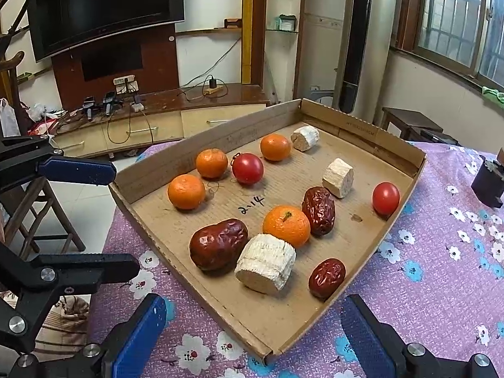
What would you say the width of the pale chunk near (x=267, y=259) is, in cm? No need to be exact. 3
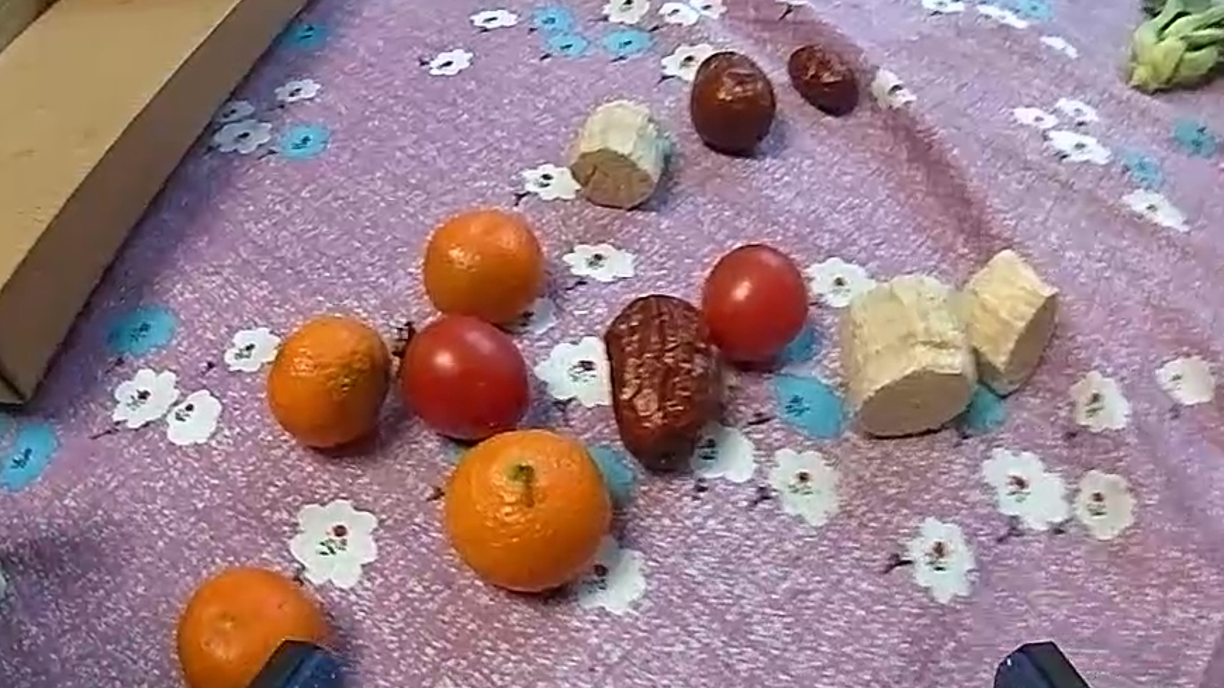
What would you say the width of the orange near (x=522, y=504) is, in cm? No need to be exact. 3
